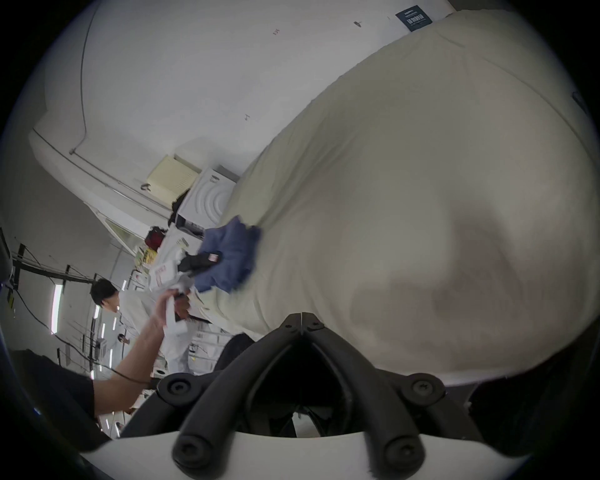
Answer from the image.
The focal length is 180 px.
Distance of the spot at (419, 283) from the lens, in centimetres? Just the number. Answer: 11.2
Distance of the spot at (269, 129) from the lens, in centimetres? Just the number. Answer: 114.5
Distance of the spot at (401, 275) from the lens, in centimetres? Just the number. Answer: 12.7
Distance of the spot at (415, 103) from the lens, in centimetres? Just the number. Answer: 17.3
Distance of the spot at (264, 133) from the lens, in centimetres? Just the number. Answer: 118.1
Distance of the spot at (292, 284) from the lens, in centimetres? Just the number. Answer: 23.5
